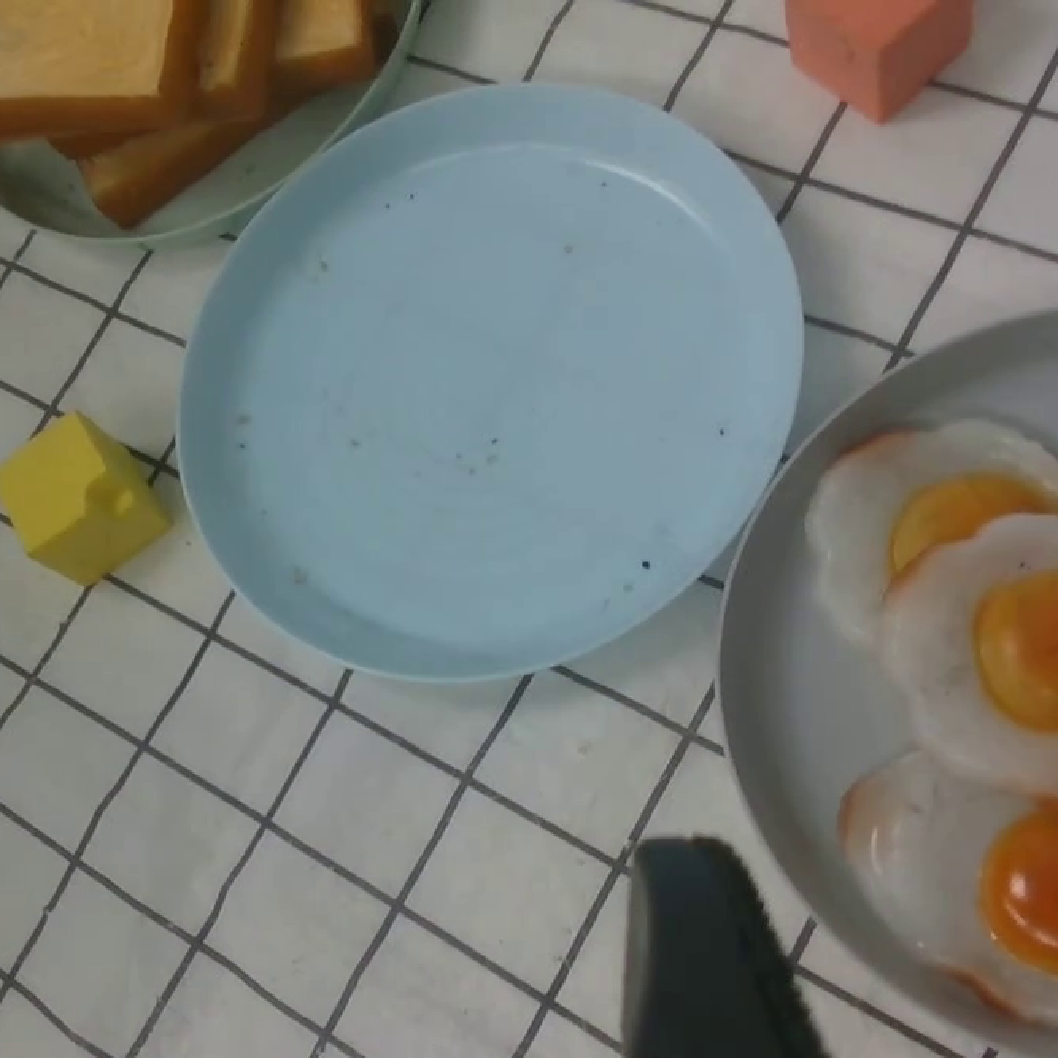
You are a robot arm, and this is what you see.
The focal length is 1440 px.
From the look of it, the yellow cube is 43 cm from the camera.
The width across the yellow cube works out to 4 cm.
